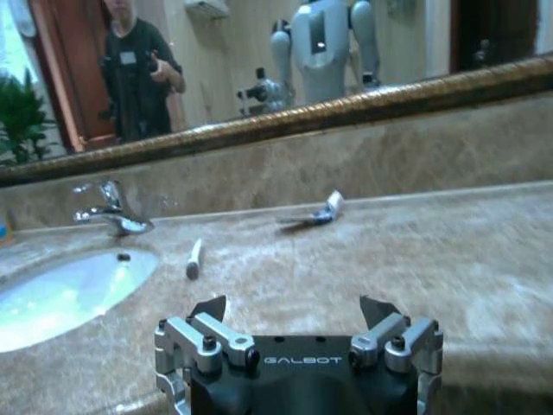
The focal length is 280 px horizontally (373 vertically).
### How far does the point at (520, 286) lie from the point of view of this shot (inches)? A rough figure will do. Spell it out.
thirteen inches

### which is deeper the point at (32, 153) or the point at (123, 108)
the point at (123, 108)

### What's the additional depth of the point at (169, 211) compared with the point at (79, 348) (inches)? A rough figure will do. Spell it out.
seventeen inches

